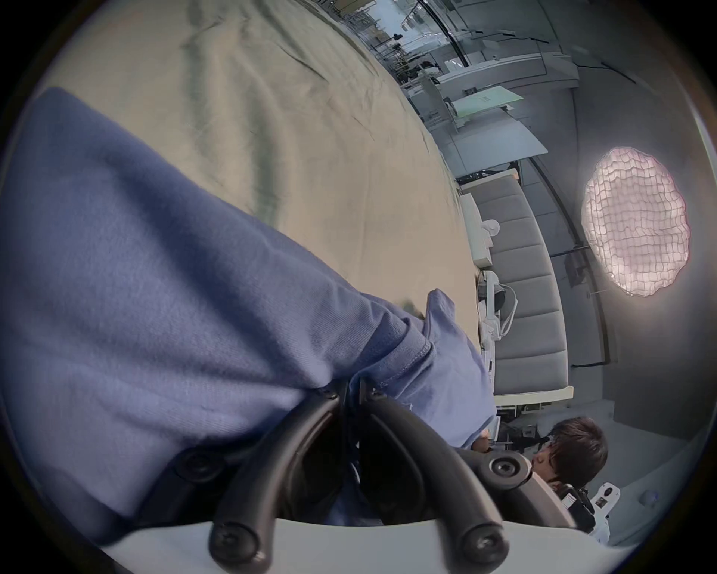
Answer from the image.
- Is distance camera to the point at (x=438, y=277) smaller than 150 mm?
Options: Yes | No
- No
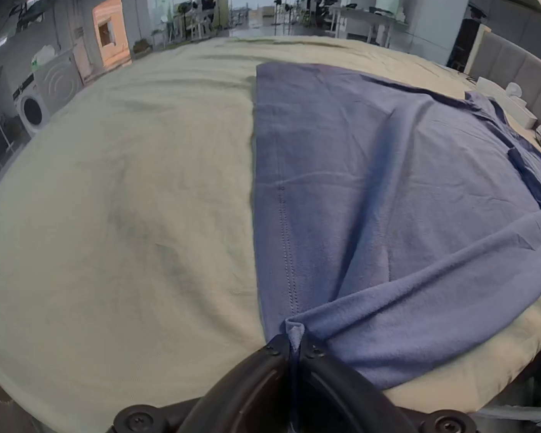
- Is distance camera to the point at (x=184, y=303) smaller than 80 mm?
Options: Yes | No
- No
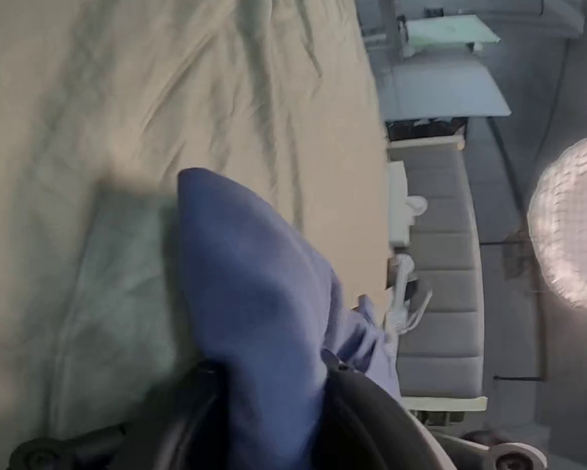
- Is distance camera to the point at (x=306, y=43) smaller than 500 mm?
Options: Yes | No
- Yes
